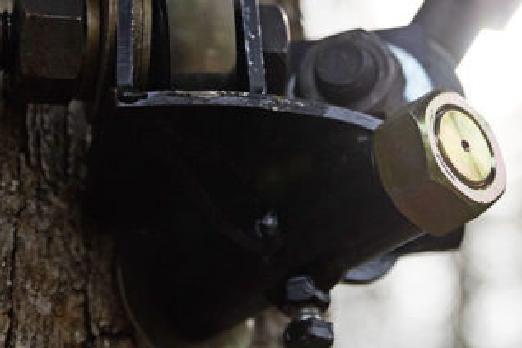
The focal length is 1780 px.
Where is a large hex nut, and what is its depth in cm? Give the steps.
Location: (438, 162)
Endpoints: (414, 101), (465, 221)
Size in the image = √((465 − 414)² + (221 − 101)²) = 130 px
Physical size ≈ 5.0 cm
Depth = focal length × physical size ÷ size in the image = 1780 × 5.0 ÷ 130 = 68.5 cm
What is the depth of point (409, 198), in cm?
67.6
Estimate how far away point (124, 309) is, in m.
0.804
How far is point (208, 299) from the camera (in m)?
0.786
